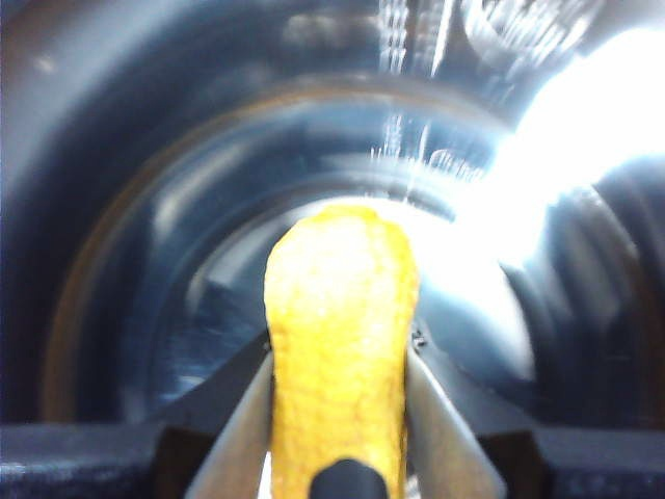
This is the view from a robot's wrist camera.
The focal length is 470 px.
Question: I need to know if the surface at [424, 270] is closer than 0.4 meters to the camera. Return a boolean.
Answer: True

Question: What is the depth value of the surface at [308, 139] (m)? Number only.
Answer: 0.153

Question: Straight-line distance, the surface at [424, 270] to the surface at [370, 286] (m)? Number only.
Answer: 0.056

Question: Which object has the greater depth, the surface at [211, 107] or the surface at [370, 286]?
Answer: surface at [211, 107]

